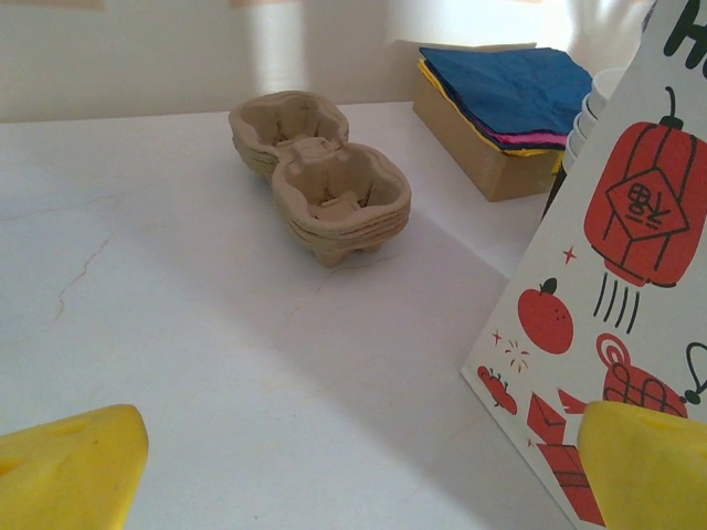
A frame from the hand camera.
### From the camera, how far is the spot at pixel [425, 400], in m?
I'd say 0.309 meters.

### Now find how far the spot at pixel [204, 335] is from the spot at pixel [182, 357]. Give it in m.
Around 0.023 meters, point to point.

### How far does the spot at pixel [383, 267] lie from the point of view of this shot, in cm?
39.1 centimeters from the camera.

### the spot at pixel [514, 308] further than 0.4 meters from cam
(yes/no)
no

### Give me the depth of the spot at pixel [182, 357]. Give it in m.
Its depth is about 0.321 meters.

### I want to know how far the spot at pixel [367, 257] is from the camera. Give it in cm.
Maybe 39.9 centimeters.

